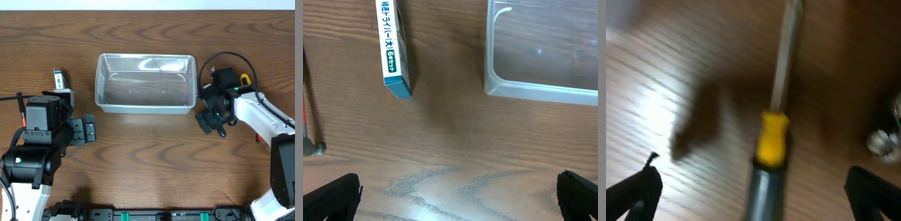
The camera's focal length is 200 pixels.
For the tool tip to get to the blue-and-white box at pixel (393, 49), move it 76 mm to the left, 34 mm up and 168 mm forward.
